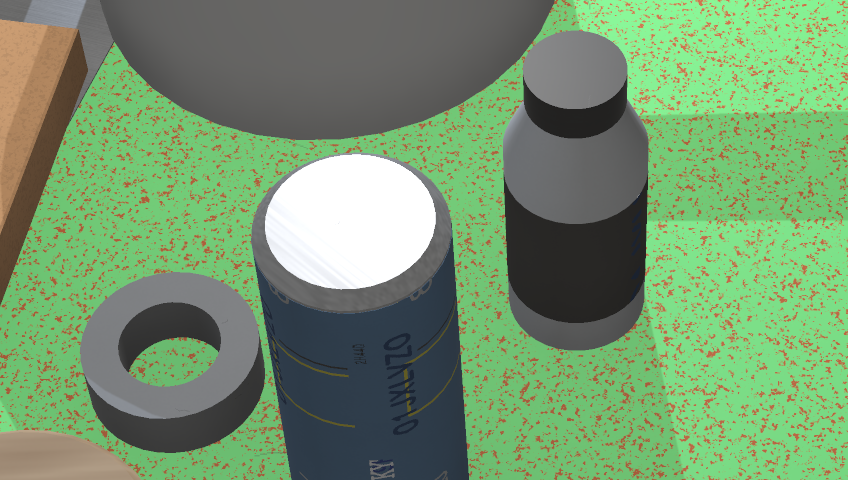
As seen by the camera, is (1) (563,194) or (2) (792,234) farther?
(2) (792,234)

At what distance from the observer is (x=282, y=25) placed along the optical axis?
2.693 ft

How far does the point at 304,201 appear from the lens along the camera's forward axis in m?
0.68

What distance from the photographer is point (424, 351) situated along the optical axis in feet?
2.26

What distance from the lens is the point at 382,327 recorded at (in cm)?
67.1

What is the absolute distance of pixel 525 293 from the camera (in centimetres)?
79.9

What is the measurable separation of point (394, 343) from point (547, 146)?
0.10m

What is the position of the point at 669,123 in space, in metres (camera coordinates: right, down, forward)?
(0.083, -0.039, 0.866)

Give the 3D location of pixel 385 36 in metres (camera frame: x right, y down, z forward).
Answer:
(-0.012, -0.066, 0.830)

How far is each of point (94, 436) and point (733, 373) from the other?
0.655 ft

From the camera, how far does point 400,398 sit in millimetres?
699

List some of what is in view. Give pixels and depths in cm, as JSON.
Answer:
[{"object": "can", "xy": [362, 320], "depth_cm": 66.7}]

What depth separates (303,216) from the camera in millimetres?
678

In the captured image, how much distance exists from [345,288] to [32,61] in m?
0.24

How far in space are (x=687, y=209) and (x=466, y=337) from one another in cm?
8.8

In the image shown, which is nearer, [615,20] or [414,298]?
[414,298]

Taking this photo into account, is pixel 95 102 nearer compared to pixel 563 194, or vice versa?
pixel 563 194

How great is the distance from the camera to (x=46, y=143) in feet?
2.81
